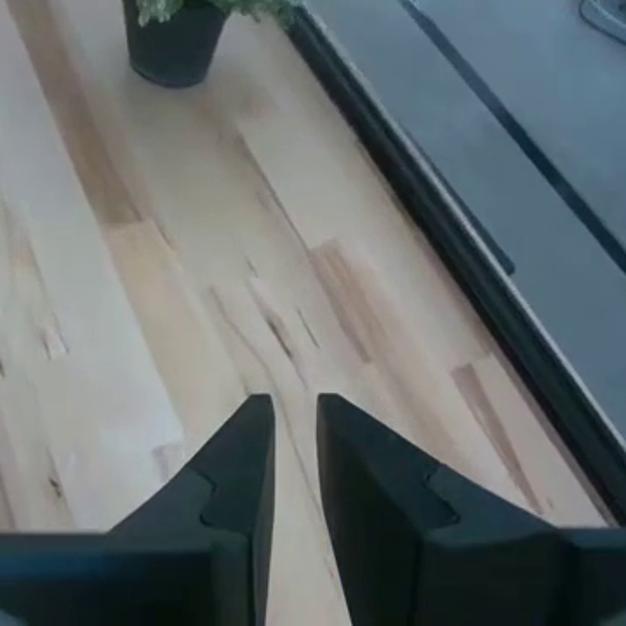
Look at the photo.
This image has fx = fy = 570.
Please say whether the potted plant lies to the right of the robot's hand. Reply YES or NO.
NO
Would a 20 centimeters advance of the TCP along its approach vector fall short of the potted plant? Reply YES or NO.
YES
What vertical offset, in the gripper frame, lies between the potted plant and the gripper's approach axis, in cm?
10.7 centimeters up
